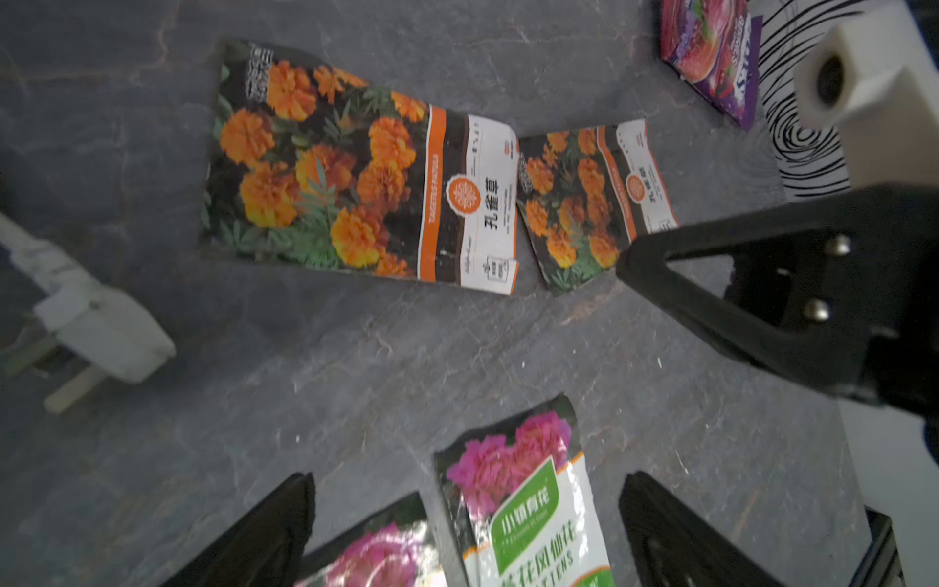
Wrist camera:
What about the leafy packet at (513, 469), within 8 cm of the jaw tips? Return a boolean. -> False
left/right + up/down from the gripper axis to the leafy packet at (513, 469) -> Right by 2.9 cm / down by 9.4 cm
